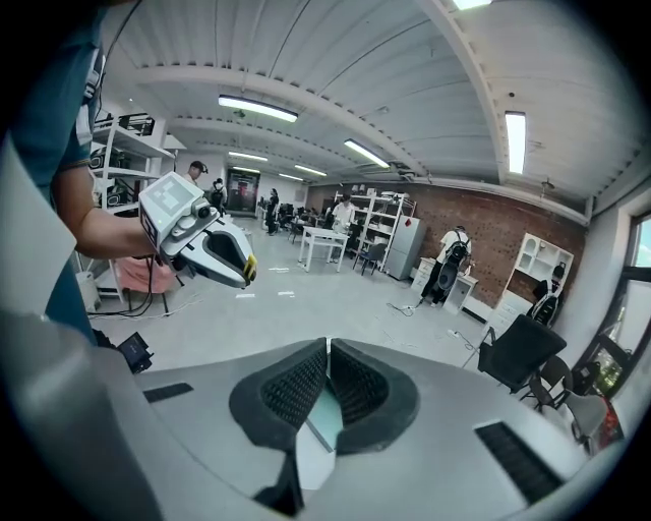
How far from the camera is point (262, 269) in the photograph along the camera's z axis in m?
2.95

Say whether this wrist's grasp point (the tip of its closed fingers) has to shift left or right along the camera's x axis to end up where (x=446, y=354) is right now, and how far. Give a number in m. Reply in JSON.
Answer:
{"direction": "right", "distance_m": 1.598}

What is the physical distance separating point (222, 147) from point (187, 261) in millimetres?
7470

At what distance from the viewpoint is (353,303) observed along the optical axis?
2440mm

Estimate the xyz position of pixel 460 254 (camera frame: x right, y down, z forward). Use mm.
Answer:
(2534, -181, 2357)

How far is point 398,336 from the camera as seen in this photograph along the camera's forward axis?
1841 mm

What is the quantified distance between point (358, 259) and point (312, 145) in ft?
12.74

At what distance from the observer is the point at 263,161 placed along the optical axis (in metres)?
5.46

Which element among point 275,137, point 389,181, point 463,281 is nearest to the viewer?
point 463,281

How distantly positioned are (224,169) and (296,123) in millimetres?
4620

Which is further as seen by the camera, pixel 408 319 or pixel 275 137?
pixel 275 137

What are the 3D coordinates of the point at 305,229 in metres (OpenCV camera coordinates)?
(-0.438, -0.776, 3.351)

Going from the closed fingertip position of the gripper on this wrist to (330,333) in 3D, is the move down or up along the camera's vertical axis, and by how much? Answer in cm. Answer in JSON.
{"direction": "down", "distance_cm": 76.2}

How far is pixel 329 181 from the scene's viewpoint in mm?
6331

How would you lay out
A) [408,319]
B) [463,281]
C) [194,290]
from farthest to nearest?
[463,281] → [408,319] → [194,290]

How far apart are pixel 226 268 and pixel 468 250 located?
11.814 feet

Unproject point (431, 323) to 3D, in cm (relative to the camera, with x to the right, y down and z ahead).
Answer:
(181.3, 99.9, 223.7)

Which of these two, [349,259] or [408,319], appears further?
[349,259]

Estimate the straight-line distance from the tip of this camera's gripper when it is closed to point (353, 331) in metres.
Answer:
1.93

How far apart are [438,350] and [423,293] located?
1.69m

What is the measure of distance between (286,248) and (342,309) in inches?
115.22

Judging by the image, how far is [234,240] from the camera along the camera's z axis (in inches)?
8.15

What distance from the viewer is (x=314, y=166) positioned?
5.90 metres

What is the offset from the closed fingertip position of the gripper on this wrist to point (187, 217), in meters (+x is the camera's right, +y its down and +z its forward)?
(-0.180, -0.117, 0.057)

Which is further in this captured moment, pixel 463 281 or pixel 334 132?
pixel 334 132

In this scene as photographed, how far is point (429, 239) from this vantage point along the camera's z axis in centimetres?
371.9

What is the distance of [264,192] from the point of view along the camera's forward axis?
609.0 cm
